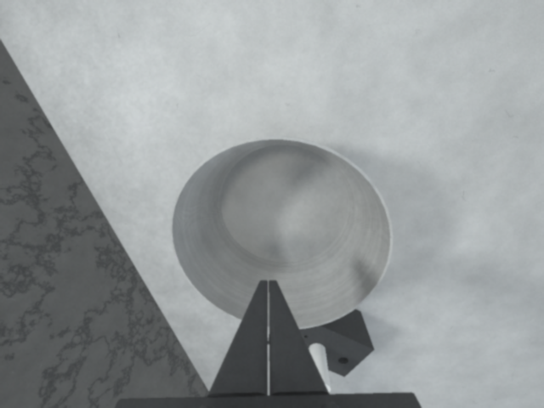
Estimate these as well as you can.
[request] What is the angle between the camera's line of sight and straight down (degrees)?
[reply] Approximately 22°.
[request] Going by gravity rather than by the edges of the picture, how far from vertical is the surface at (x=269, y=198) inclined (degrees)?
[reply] Approximately 90°.
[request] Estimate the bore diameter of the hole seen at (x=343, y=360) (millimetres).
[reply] Approximately 11 millimeters.
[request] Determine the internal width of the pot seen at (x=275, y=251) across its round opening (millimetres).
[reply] Approximately 147 millimeters.
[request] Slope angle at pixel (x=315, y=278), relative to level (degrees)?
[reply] Approximately 81°.
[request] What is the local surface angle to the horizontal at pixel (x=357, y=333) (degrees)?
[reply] Approximately 90°.
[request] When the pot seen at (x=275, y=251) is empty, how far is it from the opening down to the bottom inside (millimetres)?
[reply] Approximately 73 millimeters.
